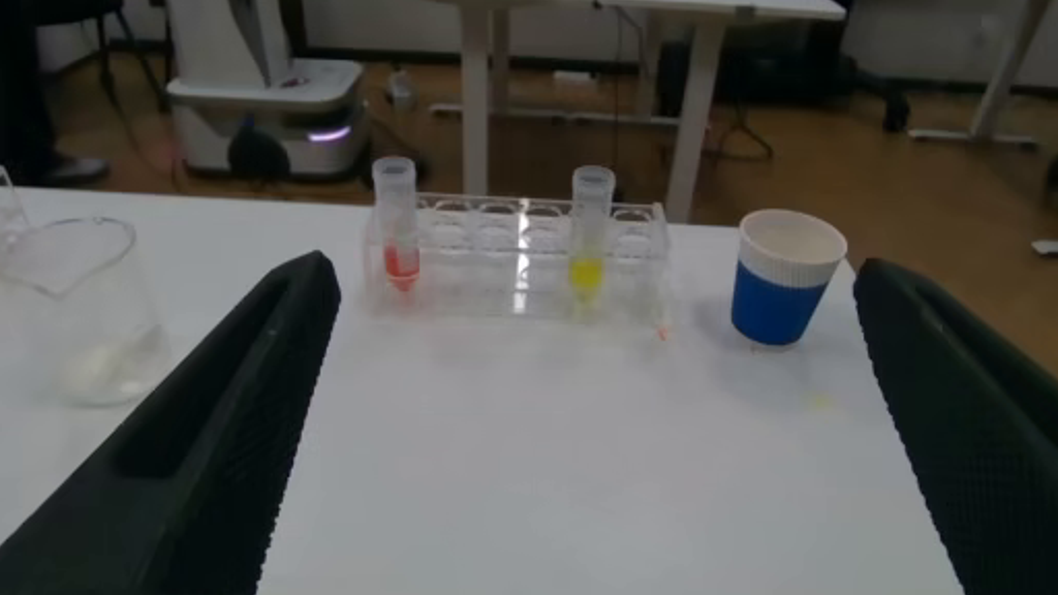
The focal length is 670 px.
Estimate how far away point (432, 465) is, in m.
0.429
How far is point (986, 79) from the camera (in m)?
3.389
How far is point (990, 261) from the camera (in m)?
2.082
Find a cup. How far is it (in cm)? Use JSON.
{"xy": [792, 246], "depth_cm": 52.5}
